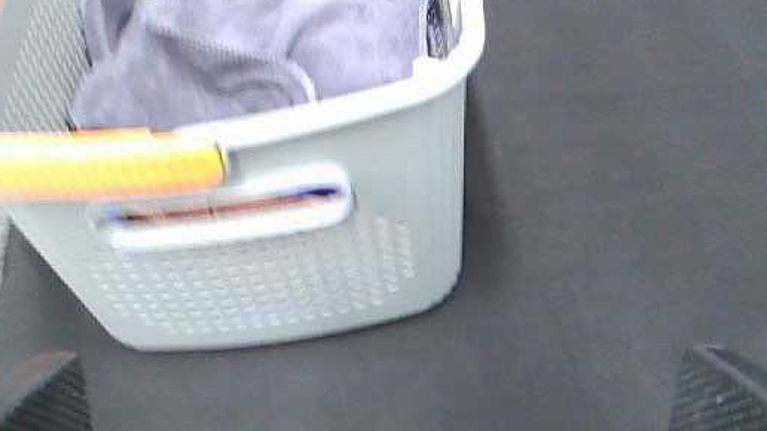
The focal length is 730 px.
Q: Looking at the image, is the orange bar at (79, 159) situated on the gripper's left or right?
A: left
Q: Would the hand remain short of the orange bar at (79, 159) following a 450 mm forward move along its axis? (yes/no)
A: no
